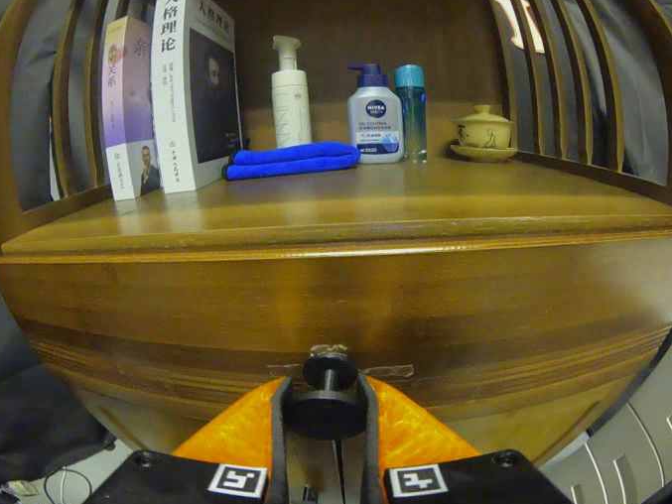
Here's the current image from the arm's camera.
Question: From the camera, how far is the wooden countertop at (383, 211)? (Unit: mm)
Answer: 155 mm

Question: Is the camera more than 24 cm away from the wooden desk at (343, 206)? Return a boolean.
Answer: False

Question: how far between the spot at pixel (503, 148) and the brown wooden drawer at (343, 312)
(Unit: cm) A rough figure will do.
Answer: 33 cm

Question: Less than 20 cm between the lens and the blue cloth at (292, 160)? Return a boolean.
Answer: False

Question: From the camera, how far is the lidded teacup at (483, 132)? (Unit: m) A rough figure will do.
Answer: 0.33 m

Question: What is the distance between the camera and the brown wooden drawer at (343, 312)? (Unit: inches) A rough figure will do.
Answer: 6 in

